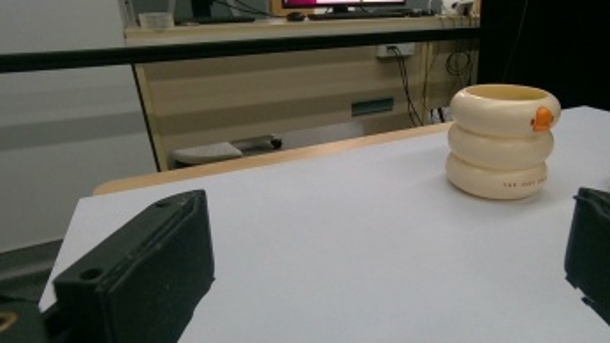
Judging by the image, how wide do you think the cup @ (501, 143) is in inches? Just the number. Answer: 3.8
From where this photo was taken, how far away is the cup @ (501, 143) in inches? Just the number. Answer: 13.8
